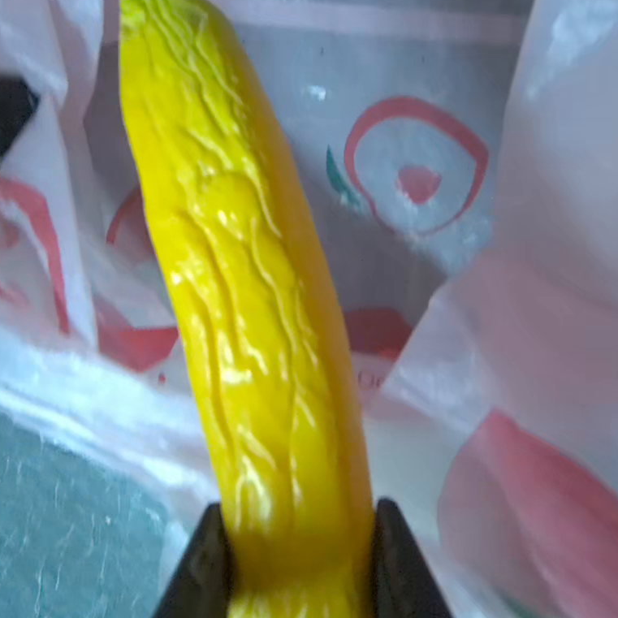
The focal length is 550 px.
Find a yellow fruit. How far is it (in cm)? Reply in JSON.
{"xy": [231, 229], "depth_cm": 8.0}
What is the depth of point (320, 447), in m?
0.08
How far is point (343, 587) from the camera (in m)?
0.07
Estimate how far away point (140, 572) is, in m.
0.24
